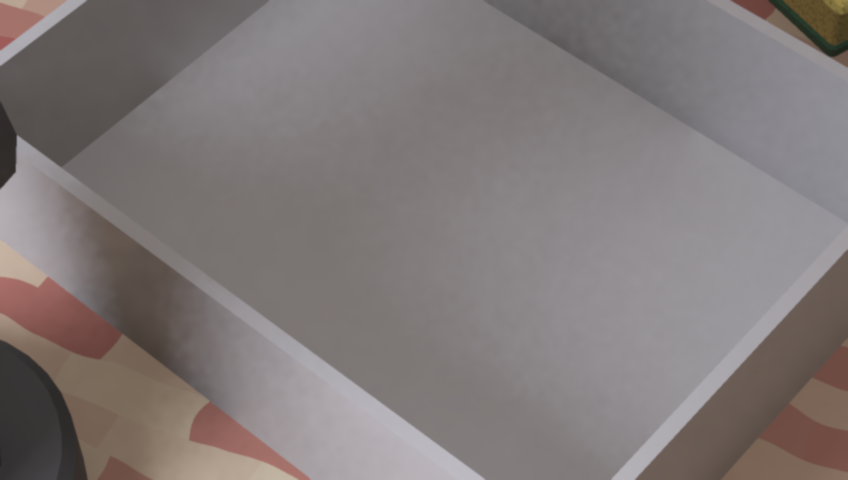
Q: between point (x=2, y=379) and point (x=376, y=110) which is further from camera
Tell me briefly.
A: For point (x=2, y=379) versus point (x=376, y=110), the deeper object is point (x=376, y=110).
Q: I'd like the distance from the camera to point (x=637, y=45). Tell me briefly.
A: The range from the camera to point (x=637, y=45) is 0.755 m.
Q: Where along the depth axis is point (x=706, y=343), counting from the camera? Tell me briefly.
A: Along the camera's viewing axis, point (x=706, y=343) is 0.705 m out.
Q: Straight-line distance, point (x=2, y=379) to point (x=637, y=45)? Tell me briefly.
A: The distance from point (x=2, y=379) to point (x=637, y=45) is 0.265 m.
Q: How far away from the viewer does point (x=690, y=127) sit? Tell me briefly.
A: Point (x=690, y=127) lies at roughly 0.765 m from the camera.
